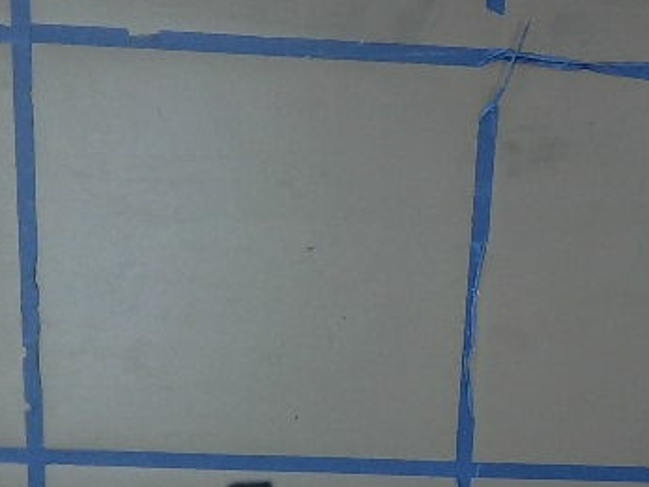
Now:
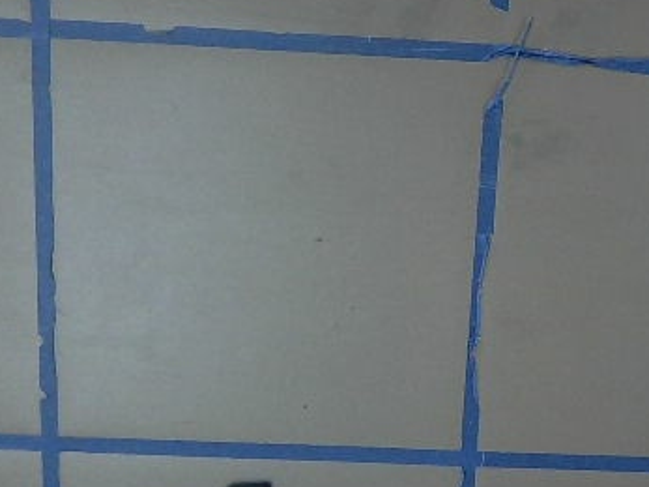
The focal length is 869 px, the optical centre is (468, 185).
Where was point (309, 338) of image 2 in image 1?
[300, 348]
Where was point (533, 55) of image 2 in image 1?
[530, 59]
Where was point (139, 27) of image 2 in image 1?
[123, 31]
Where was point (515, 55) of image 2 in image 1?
[511, 59]
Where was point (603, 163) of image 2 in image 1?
[601, 170]
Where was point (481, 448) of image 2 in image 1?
[476, 459]
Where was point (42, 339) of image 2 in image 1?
[26, 351]
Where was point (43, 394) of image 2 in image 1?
[28, 406]
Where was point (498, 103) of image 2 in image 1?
[493, 109]
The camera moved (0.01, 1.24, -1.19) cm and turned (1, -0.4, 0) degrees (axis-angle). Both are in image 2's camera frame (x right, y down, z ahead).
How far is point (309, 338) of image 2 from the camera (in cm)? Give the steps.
Same point in image 1: (300, 348)
Lens distortion: small
With the camera's turn undone = (300, 348) rotated by (-1, 0.4, 0) degrees = (306, 364)
Disparity in y = 364 - 338 = 26 px
Pixels from centre = 364 - 185 = 179 px
Depth = (focal length * move down - pixels from centre * move ahead) / disparity = (869 * 1.24 - 179 * (-1.19)) / 26 = (1077.56 - (-213.01)) / 26 = 1290.57 / 26 = 49.6 cm
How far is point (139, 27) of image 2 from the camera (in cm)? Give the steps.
Same point in image 1: (123, 31)
Lens distortion: small
With the camera's turn undone = (123, 31) rotated by (-1, 0.4, 0) degrees = (131, 47)
Disparity in y = 47 - 27 = 20 px
Pixels from centre = 47 - 185 = -138 px
Depth = (focal length * move down - pixels from centre * move ahead) / disparity = (869 * 1.24 - (-138) * (-1.19)) / 20 = (1077.56 - 164.22) / 20 = 913.34 / 20 = 45.7 cm
